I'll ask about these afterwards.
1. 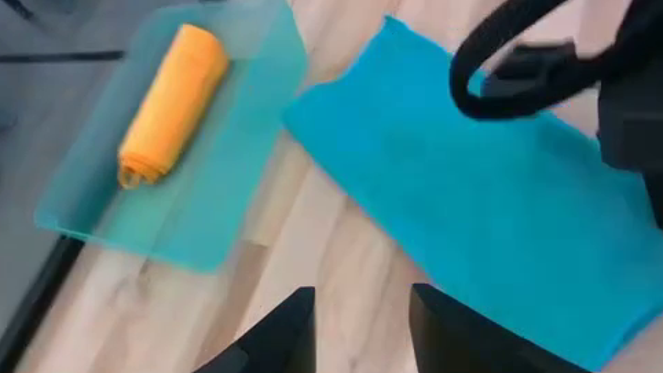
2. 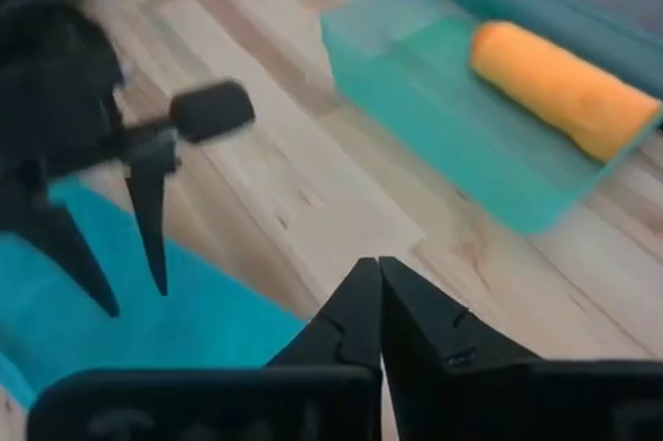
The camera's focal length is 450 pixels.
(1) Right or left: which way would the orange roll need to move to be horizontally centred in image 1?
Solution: Right.
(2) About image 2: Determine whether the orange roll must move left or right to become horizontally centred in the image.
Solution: Left.
